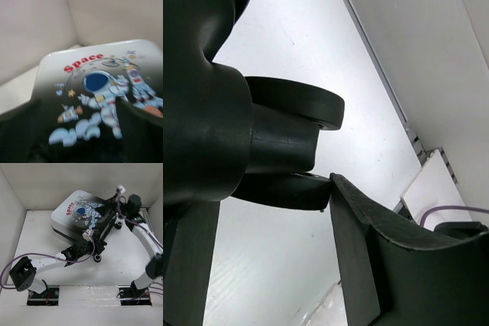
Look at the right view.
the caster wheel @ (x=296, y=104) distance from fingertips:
0.042m
